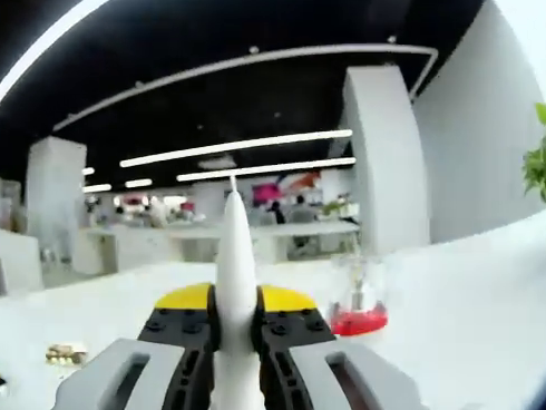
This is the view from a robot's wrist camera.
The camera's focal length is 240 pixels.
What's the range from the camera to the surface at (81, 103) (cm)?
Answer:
approx. 247.3 cm
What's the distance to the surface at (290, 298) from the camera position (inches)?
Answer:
approx. 3.6 in
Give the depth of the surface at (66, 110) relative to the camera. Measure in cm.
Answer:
approx. 250.5 cm
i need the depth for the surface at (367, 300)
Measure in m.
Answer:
approx. 0.129 m
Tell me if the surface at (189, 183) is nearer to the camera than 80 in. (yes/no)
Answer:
no
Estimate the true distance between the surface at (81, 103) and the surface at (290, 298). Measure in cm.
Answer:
approx. 404.7 cm
